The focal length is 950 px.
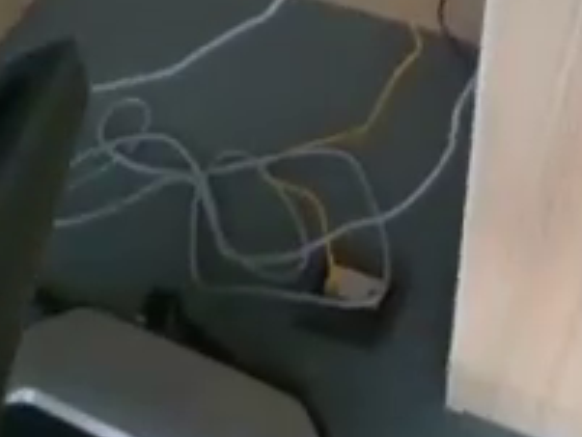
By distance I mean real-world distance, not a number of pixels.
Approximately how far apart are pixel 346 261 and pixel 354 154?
0.143 metres

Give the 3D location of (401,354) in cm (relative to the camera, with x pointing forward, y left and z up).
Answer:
(113.5, -13.2, -15.8)

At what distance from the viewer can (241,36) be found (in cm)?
132.4

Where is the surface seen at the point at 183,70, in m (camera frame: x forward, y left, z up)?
(1.319, 0.144, 0.204)

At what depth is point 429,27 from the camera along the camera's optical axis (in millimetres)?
1278

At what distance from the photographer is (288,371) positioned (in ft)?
3.779

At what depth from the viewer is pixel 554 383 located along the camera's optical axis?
2.900 feet

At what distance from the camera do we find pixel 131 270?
123.2 cm

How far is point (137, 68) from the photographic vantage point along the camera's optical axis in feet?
4.374

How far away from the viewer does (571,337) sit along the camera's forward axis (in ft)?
2.531

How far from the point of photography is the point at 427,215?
1.187 m

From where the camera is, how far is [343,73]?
127.5cm

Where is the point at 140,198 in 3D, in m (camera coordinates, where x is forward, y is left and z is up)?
(1.264, 0.190, 0.028)

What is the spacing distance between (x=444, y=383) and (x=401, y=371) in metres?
0.052
